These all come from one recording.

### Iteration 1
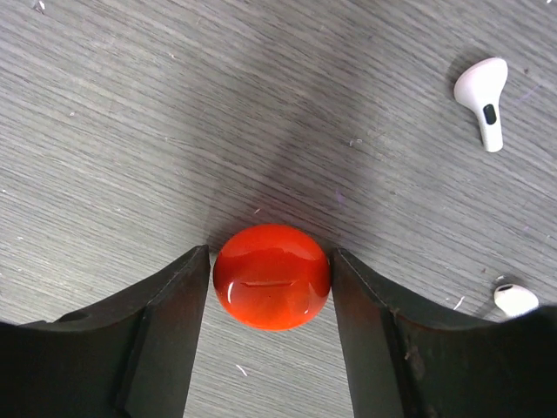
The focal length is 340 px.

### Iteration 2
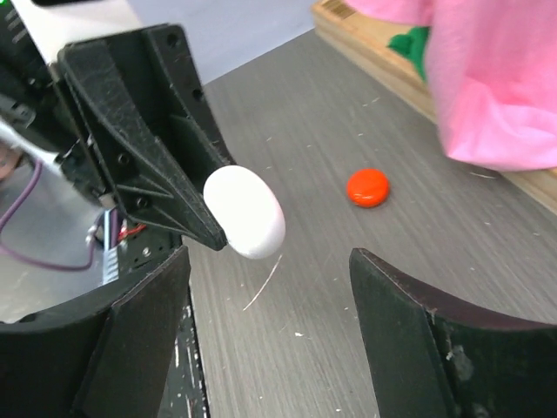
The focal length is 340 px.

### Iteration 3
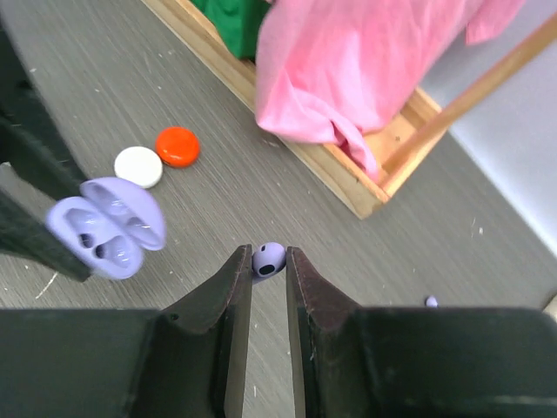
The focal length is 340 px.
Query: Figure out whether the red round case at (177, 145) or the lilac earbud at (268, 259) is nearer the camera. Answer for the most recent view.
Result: lilac earbud
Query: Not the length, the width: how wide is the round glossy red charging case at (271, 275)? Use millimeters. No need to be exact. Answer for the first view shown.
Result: 47
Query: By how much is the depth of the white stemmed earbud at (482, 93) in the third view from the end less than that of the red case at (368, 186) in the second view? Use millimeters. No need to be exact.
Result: 292
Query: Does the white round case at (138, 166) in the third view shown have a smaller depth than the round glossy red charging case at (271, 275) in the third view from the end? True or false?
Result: false
